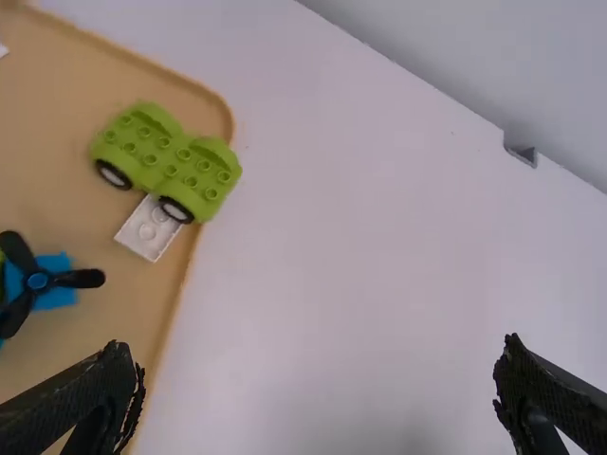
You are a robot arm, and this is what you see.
> How far does the TCP still need to travel forward to reach the level of the white block seen at (148, 228) in centimetres?
16.4 centimetres.
> To grab the white block seen at (148, 228), do I steer left or right?
Left.
> What's the range from the camera to the black propeller seen at (38, 281) in centimetres?
21.1 centimetres.
> Should you shift left or right to be lined up with the black propeller seen at (38, 281)?
Left.
